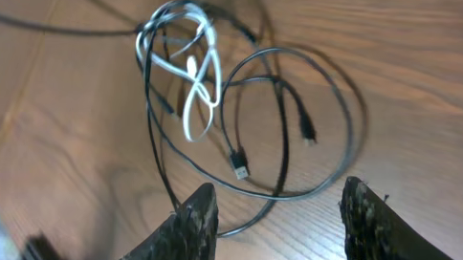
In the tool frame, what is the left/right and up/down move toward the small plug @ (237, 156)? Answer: left: 41 mm, down: 140 mm
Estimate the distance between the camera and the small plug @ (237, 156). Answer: approximately 363 mm
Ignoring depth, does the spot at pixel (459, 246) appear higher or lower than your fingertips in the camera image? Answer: lower
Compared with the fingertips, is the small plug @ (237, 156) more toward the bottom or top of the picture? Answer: top
